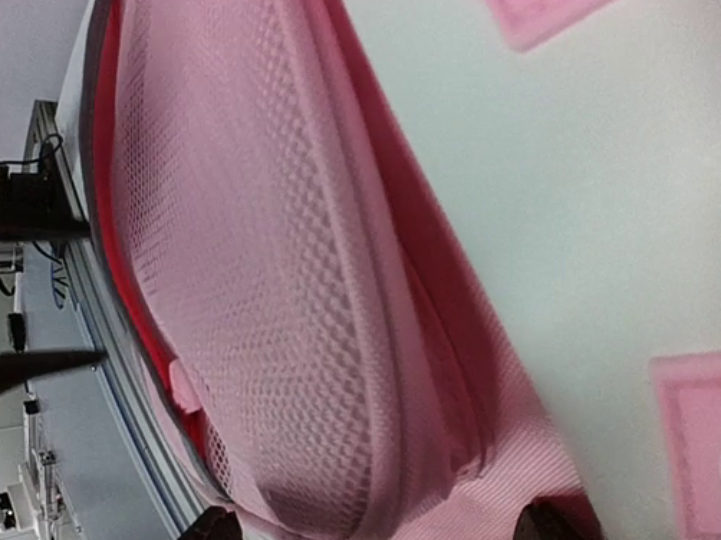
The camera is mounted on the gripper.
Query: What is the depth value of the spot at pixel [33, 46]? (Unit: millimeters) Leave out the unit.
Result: 580
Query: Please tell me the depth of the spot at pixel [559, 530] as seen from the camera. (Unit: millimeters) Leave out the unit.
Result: 78
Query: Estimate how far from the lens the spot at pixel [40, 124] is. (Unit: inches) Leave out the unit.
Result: 26.4
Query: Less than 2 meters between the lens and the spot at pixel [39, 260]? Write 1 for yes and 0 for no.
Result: 1
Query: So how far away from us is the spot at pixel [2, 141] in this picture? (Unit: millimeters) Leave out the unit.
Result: 651
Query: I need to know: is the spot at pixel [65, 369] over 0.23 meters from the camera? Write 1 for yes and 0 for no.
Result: 0
